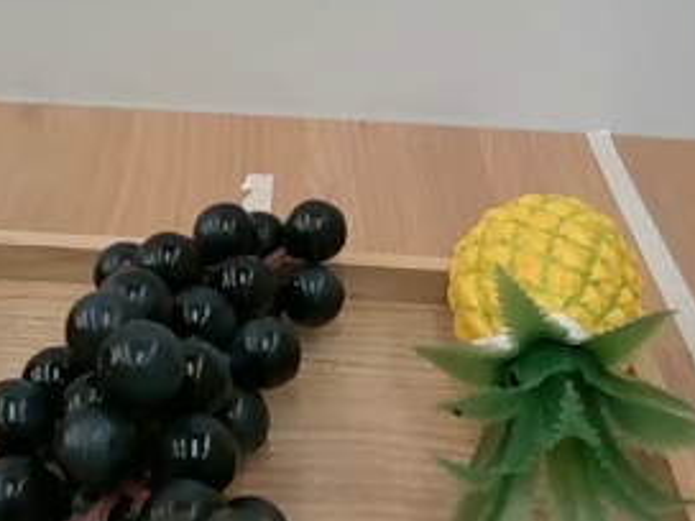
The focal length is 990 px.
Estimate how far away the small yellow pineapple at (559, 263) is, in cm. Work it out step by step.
Real size ≈ 5.4 cm
Edges: (451, 271), (635, 259)
Size in the image = √((635 − 451)² + (271 − 259)²) = 184 px
Depth = focal length × real size ÷ size in the image = 990 × 5.4 ÷ 184 = 29.1 cm
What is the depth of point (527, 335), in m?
0.261
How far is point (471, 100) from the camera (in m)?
0.480
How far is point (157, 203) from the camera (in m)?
0.414
